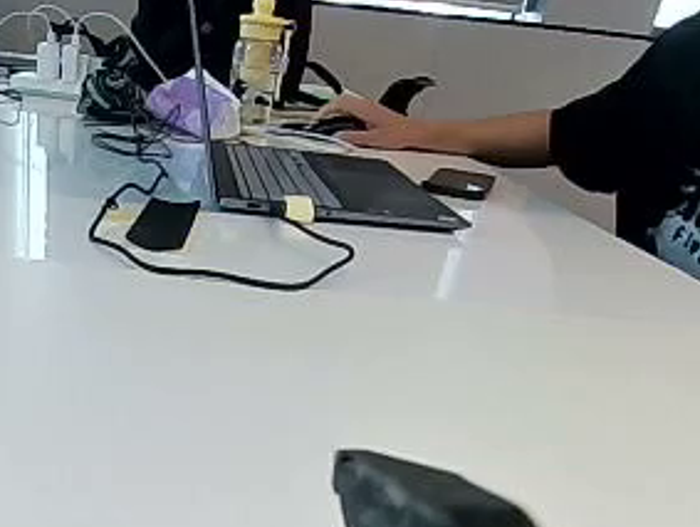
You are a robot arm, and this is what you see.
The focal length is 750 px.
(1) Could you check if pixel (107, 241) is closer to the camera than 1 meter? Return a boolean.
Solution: True
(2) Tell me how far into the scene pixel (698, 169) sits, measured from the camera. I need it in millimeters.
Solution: The depth is 955 millimeters.
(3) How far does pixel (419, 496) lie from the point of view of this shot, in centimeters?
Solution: It's about 7.8 centimeters away.
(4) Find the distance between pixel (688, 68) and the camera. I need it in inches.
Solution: 39.7 inches.
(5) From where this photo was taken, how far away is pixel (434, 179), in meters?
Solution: Approximately 1.022 meters.
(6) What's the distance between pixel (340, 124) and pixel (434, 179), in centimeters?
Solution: Roughly 29.0 centimeters.
